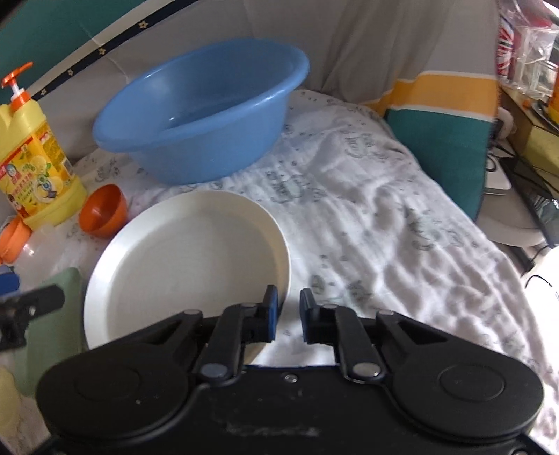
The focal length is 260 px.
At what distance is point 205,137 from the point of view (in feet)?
0.682

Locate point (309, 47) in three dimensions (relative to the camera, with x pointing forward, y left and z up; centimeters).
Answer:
(34.5, -3.1, 29.7)

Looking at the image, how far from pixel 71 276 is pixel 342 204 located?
0.988 ft

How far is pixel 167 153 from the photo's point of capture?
216 mm

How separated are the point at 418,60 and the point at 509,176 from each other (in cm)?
22.0

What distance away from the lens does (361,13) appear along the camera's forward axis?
0.292 meters

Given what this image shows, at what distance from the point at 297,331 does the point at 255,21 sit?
1.387ft

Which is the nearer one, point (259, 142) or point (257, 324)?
point (257, 324)

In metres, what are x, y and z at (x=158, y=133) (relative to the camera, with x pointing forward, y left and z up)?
(0.187, 0.109, 0.081)

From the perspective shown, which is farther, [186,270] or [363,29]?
[363,29]

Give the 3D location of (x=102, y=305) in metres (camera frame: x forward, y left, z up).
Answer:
(0.160, 0.149, -0.059)

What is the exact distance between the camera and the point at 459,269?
0.172 m

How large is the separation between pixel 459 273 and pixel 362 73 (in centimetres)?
36.1

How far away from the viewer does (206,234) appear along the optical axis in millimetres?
200

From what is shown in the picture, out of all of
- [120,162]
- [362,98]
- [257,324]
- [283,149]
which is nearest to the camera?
[257,324]

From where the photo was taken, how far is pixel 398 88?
0.345 metres

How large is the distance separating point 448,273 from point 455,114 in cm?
22.1

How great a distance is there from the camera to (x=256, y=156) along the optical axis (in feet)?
0.923

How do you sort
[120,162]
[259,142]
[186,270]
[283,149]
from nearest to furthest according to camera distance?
[186,270] < [259,142] < [283,149] < [120,162]

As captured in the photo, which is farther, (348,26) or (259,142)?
(348,26)

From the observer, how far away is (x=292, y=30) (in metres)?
0.322

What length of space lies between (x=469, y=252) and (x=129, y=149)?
30.6 centimetres

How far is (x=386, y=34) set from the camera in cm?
31.0
